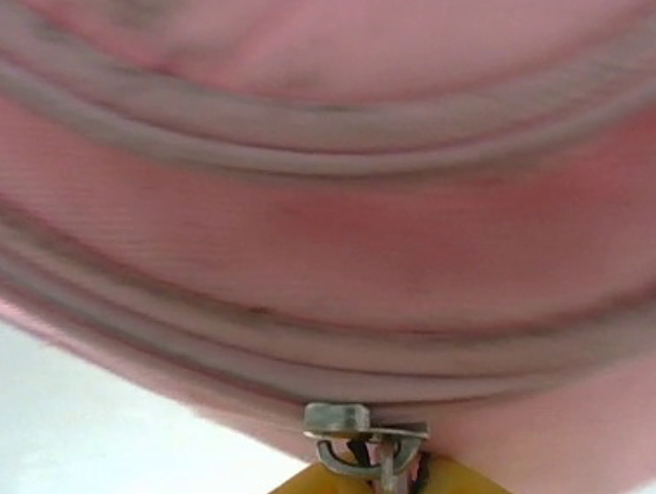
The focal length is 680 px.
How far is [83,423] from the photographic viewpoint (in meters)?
0.189

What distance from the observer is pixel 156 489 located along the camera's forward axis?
189 mm

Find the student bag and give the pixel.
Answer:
(414, 101)

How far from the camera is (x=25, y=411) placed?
19.0cm

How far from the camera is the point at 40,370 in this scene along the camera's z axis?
189 mm

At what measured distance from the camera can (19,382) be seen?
7.46 inches
